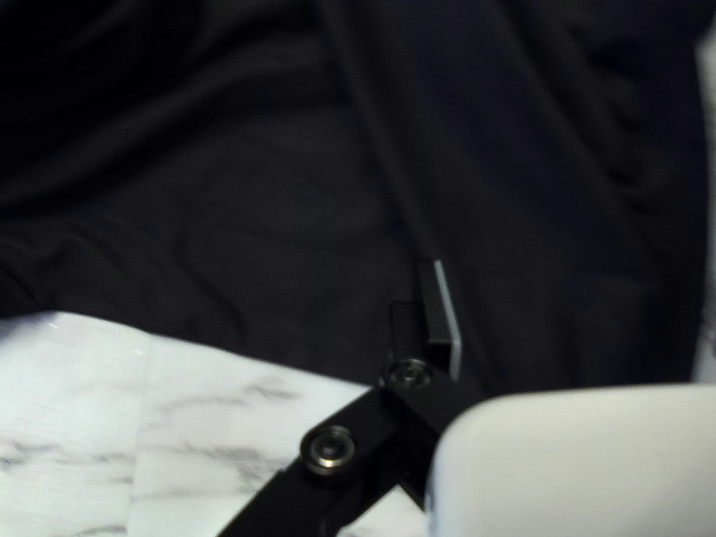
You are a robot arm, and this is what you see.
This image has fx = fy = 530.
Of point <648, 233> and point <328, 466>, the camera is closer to point <328, 466>.
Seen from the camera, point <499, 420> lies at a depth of 7.3cm.
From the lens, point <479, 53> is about 30.3cm away.
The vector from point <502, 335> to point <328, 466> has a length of 28.1cm.
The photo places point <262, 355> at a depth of 34.6cm.
